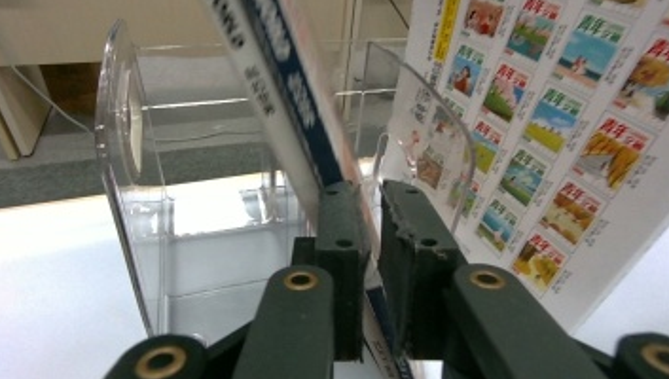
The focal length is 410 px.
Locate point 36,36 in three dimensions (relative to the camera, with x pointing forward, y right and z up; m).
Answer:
(1.221, -0.893, 0.459)

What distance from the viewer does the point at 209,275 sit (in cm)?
27.0

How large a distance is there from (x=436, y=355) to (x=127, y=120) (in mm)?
177

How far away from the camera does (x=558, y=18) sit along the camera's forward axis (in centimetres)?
20.1

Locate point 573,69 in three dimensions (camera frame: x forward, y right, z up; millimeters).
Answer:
(199, 117, 59)

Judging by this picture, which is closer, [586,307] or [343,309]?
[343,309]

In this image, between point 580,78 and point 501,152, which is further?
point 501,152

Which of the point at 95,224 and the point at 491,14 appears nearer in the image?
the point at 491,14

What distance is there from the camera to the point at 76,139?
1525mm

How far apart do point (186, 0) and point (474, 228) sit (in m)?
1.31

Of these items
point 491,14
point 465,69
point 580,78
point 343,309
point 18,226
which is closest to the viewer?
point 343,309

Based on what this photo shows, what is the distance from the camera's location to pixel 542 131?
0.22 meters

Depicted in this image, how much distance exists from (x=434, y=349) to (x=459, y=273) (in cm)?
2.2

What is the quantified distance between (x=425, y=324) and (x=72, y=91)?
1.91m

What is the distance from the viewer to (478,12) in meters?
0.24

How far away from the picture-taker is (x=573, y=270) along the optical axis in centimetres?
21.6

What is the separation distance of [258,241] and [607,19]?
240mm

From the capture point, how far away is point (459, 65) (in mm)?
261

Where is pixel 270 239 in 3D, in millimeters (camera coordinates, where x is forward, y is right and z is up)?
(299, -47, -36)

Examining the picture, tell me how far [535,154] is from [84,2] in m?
1.40

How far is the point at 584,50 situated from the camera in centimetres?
19.2

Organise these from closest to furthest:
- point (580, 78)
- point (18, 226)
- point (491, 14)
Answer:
1. point (580, 78)
2. point (491, 14)
3. point (18, 226)

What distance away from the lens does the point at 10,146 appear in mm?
1374
